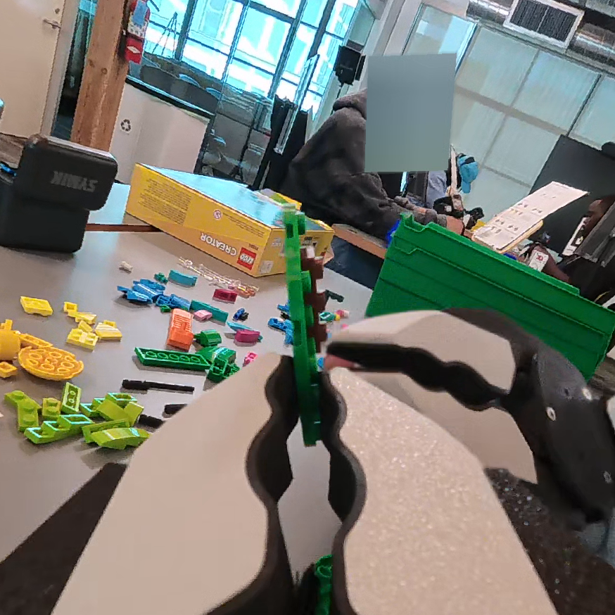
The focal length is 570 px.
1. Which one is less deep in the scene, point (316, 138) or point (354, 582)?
point (354, 582)
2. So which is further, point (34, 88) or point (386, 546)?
point (34, 88)
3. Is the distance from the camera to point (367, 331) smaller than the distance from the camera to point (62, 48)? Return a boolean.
true
